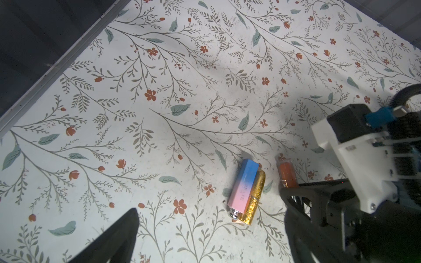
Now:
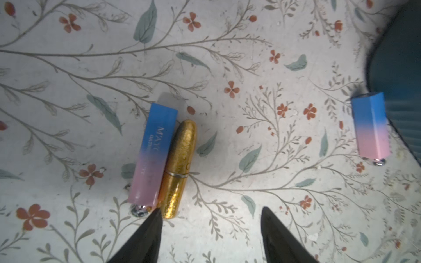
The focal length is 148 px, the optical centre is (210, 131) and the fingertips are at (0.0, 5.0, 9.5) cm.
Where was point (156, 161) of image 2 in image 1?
[247, 188]
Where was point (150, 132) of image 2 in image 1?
[246, 172]
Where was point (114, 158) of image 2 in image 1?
[220, 183]
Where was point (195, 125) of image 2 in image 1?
[264, 173]
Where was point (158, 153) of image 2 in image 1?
[248, 184]
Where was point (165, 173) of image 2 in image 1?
[248, 197]
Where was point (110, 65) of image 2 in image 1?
[226, 137]
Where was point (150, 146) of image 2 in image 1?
[244, 179]
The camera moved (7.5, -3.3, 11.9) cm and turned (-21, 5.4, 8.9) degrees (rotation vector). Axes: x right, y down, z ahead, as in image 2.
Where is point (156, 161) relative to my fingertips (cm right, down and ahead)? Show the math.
Match in image 1: (247, 188)
Lens distortion: small
Without the rotation = (247, 188) rotated by (21, -5.4, -8.9) degrees = (234, 126)
Parallax in x = 234 - 156 = 78 px
Pixels from centre = 234 - 210 = 24 px
Depth = (focal length * move right - pixels from centre * move ahead) / parallax = (148 * 7.5 - 24 * 11.9) / 78 = (1110 - 285.6) / 78 = 824.4 / 78 = 10.6 cm
Right of the camera ≈ -3.8 cm
Down from the camera ≈ 2.0 cm
From the fingertips = (right, down, depth) - fingertips = (-3.8, 2.0, 10.6) - (0.0, 5.0, 9.5) = (-3.8, -3.0, 1.1) cm
Between the fingers? no
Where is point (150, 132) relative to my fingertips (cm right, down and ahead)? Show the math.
Match in image 1: (246, 172)
Lens distortion: small
Without the rotation = (246, 172) rotated by (21, -5.4, -8.9) degrees = (232, 112)
Parallax in x = 232 - 150 = 82 px
Pixels from centre = 232 - 210 = 22 px
Depth = (focal length * move right - pixels from centre * move ahead) / parallax = (148 * 7.5 - 22 * 11.9) / 82 = (1110 - 261.8) / 82 = 848.2 / 82 = 10.3 cm
Right of the camera = (x - centre x) * depth / focal length = (150 - 210) * 10.3 / 148 = -4.2 cm
Down from the camera = (y - centre y) * depth / focal length = (132 - 131) * 10.3 / 148 = 0.1 cm
From the fingertips = (right, down, depth) - fingertips = (-4.2, 0.1, 10.3) - (0.0, 5.0, 9.5) = (-4.2, -4.9, 0.8) cm
Between the fingers? no
